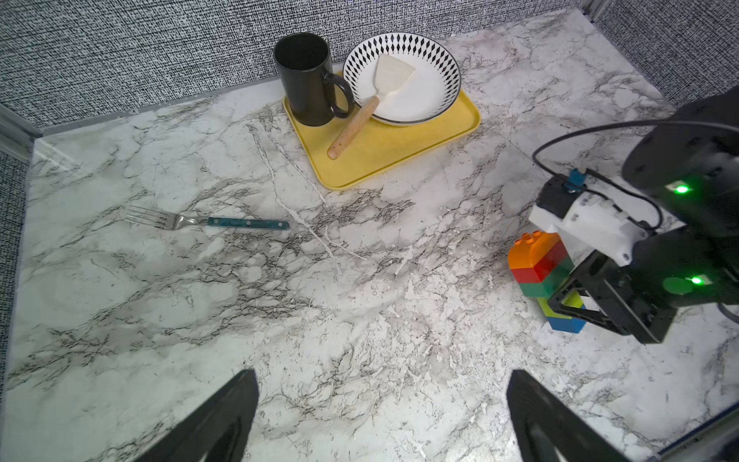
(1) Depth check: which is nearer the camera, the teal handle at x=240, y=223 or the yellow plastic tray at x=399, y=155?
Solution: the teal handle
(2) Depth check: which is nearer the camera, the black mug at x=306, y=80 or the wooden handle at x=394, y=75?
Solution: the black mug
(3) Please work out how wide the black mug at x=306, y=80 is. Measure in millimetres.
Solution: 75 mm
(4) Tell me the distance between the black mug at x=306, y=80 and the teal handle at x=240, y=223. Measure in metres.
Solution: 0.211 m
